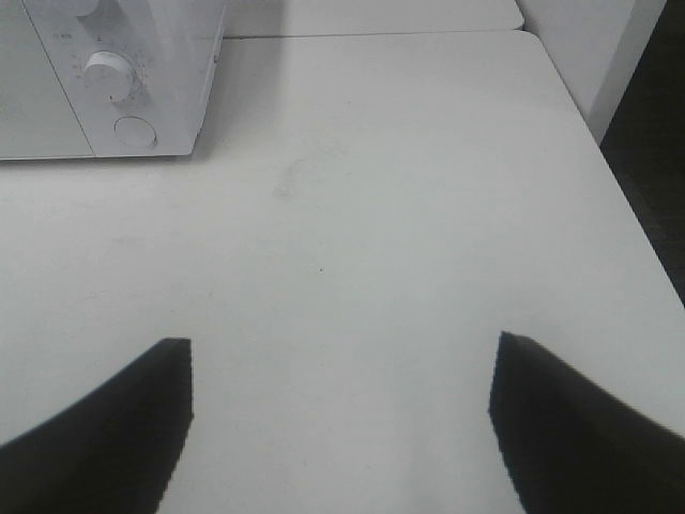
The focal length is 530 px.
Looking at the spot at 384,54 and the spot at 185,390, the camera sits closer to the spot at 185,390.
Depth-wise, of the spot at 52,94 and the spot at 592,62, the nearer is the spot at 52,94.
The straight-line distance between the spot at 551,59 and the spot at 592,62 is 0.090 m.
Ranking the spot at 551,59 and the spot at 522,345 by depth, the farther comes out as the spot at 551,59.
Seen from the camera, the spot at 169,375 lies at a depth of 0.103 m.
